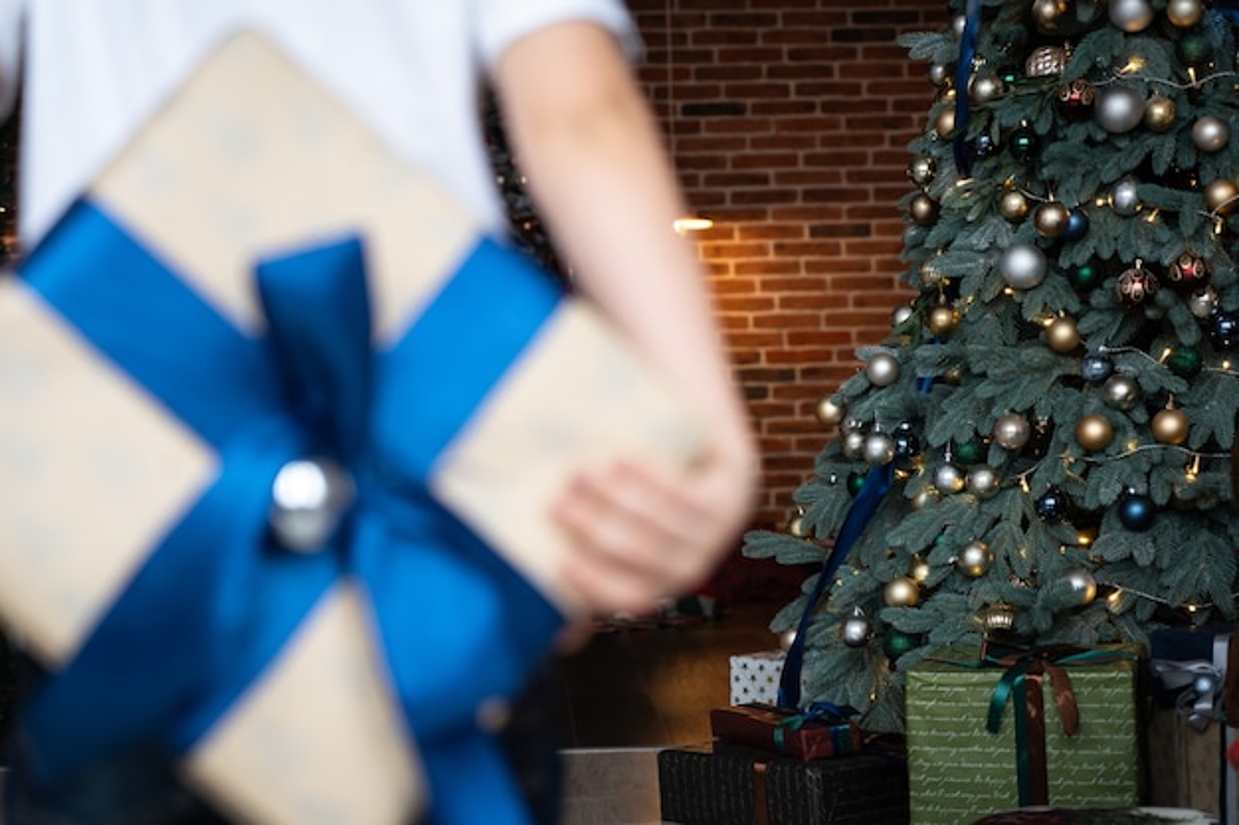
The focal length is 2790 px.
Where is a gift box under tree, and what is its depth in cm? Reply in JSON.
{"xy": [1190, 721], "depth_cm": 392.4}
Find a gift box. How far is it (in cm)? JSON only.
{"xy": [790, 731], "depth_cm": 429.1}
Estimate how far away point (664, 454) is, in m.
1.858
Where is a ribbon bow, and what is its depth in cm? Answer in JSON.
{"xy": [818, 717], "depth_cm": 434.0}
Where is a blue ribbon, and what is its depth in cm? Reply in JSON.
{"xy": [828, 572], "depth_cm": 445.0}
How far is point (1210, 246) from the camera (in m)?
4.180
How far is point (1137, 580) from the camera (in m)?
4.216
